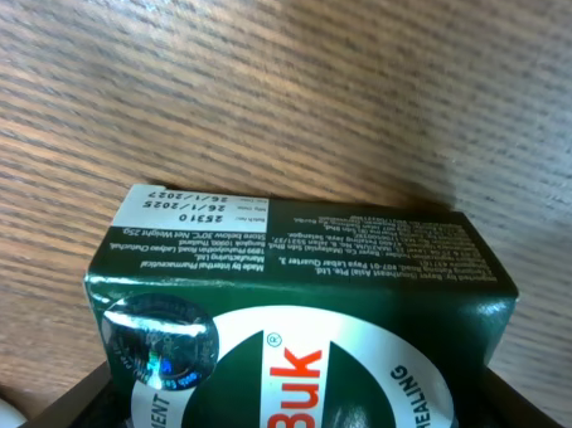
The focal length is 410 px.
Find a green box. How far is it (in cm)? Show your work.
Position in the image: (301, 316)
Opposite edges: (92, 309), (513, 309)
Apparent span = 513 − 92 = 421 px
Real span ≈ 6.1 cm
Depth = focal length × real span / apparent span = 410 × 6.1 / 421 = 5.9 cm
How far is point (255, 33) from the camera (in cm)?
6.6
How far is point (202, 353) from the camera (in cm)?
6.1
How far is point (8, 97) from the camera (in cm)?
7.2
